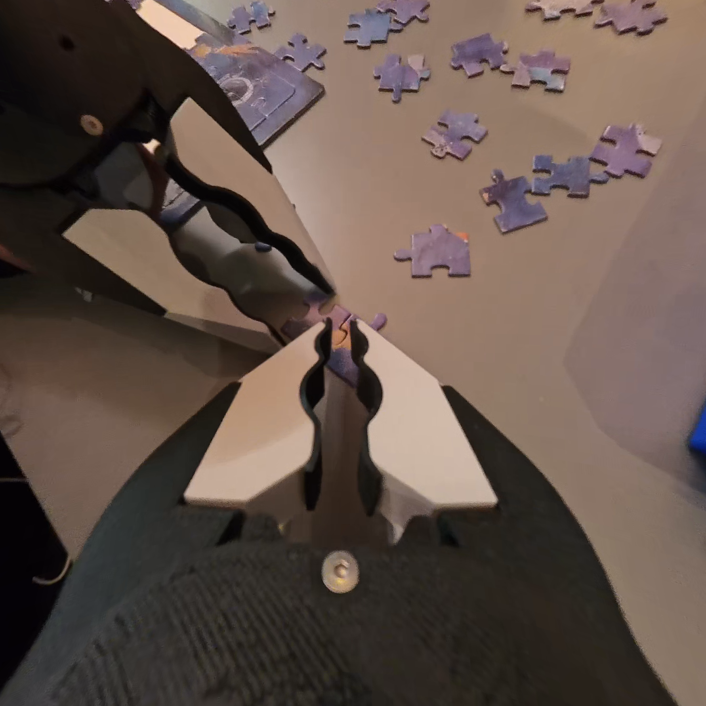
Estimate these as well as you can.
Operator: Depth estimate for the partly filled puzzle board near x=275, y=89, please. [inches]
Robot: 8.9 in.
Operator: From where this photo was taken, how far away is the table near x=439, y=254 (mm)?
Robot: 183 mm.
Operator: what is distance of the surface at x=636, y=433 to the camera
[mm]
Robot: 153 mm.
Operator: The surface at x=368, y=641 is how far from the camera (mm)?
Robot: 43 mm.
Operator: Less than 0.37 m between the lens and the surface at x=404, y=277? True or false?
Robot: True.
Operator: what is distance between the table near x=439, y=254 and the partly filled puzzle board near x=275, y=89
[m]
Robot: 0.175 m.
